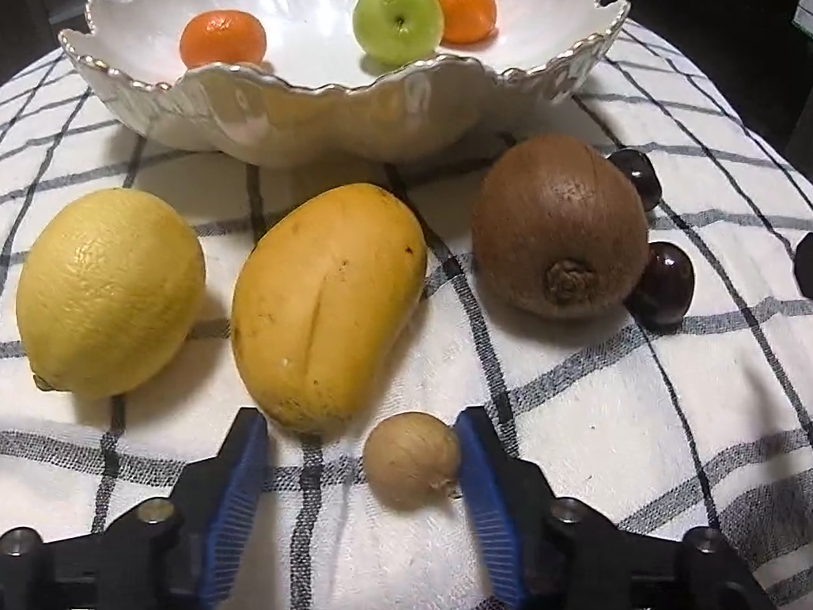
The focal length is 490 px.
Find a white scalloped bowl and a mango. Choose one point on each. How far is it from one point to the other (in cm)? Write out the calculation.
White scalloped bowl: pixel (319, 102), depth ≈ 13.5 cm
Mango: pixel (328, 288), depth ≈ 12.2 cm
Gap across the image ≈ 5.5 cm
Depth gap = 13.5 - 12.2 = 1.3 cm
Total distance = √(gap across the image² + depth gap²) = √(5.5² + 1.3²) = 5.7 cm
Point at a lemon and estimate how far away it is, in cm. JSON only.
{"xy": [109, 295], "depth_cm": 10.9}
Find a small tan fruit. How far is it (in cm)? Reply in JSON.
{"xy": [412, 448], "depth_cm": 10.6}
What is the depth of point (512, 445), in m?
0.124
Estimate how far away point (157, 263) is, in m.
0.119
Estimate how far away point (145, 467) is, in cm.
12.2
